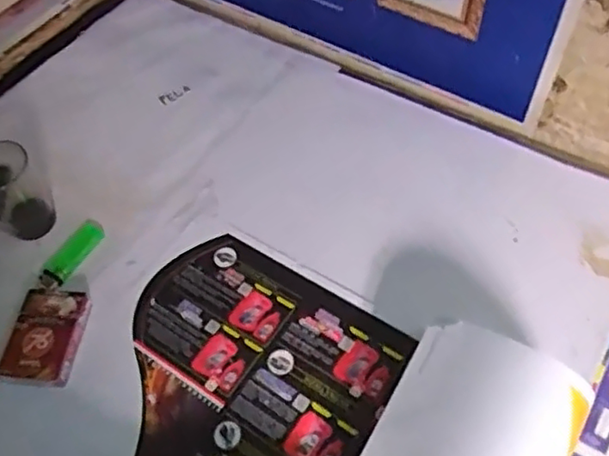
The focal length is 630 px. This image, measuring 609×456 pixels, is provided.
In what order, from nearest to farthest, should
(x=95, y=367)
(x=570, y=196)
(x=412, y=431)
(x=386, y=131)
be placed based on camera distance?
1. (x=412, y=431)
2. (x=95, y=367)
3. (x=570, y=196)
4. (x=386, y=131)

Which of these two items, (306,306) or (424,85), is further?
(424,85)

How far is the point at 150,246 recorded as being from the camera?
0.655 meters

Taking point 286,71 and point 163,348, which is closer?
point 163,348

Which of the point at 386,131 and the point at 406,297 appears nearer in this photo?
the point at 406,297

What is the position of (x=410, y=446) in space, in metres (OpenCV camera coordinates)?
(0.079, 0.163, 0.473)

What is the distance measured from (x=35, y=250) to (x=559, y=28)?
0.578 metres

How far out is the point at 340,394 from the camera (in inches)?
21.94

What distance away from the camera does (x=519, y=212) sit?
646 millimetres

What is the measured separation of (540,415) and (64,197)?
1.716 ft

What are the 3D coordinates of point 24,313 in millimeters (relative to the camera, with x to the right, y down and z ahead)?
(-270, 82, 598)

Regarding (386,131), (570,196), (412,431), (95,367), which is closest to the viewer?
(412,431)

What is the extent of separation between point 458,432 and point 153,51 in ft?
1.968

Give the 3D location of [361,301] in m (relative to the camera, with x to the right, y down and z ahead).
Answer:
(0.055, 0.071, 0.605)

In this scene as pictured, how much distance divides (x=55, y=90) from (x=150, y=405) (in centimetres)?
44.2

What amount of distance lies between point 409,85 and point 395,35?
0.064 m

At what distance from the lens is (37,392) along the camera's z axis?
0.570 meters

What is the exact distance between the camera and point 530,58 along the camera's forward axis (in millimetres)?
648

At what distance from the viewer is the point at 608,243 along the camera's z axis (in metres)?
0.619

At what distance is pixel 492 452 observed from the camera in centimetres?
45.1

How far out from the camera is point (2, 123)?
74.4 centimetres

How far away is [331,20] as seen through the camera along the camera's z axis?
2.577 feet
